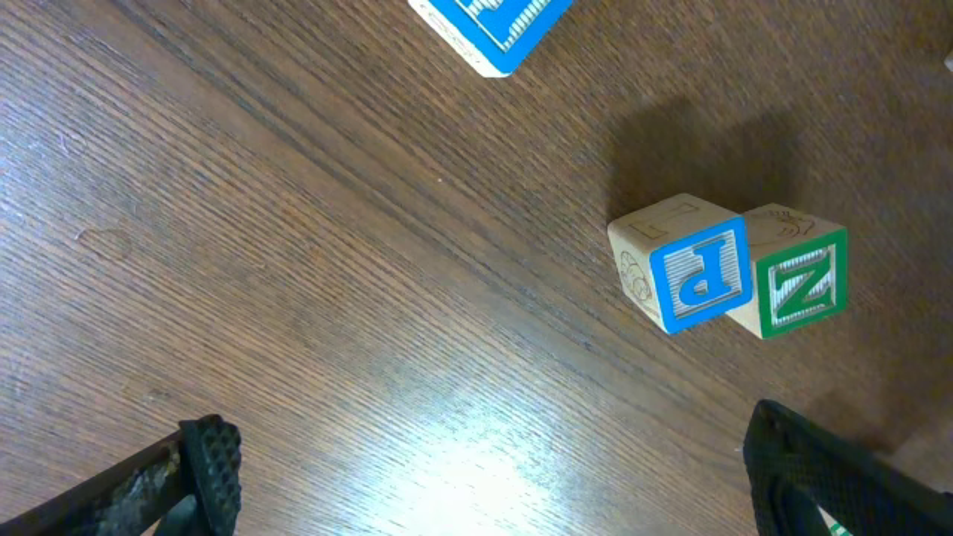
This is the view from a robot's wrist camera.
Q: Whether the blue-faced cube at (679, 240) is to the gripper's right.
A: Yes.
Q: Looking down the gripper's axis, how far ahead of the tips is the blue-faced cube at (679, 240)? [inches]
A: 2.2 inches.
